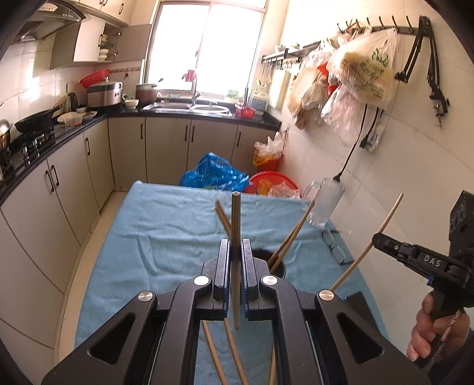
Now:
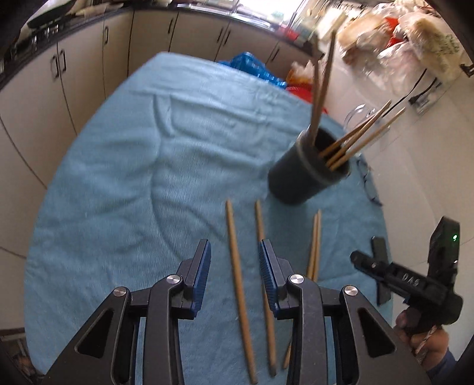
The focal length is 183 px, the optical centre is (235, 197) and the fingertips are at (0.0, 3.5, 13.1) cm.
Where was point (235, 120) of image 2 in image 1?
[200, 247]
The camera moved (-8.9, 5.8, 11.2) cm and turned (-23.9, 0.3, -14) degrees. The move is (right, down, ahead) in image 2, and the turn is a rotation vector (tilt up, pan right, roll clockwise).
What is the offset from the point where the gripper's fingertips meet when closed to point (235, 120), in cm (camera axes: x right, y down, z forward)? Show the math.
Same point in image 1: (200, 247)
Lens distortion: too large to triangulate
Depth by eye ≈ 30.8 cm
Right of the camera ≈ -0.1 cm
Down from the camera ≈ -14.0 cm
Offset = (right, down, depth) - fingertips = (-0.1, -14.0, 30.8) - (0.0, 3.5, 13.1) = (-0.1, -17.5, 17.7) cm
Between the fingers? no
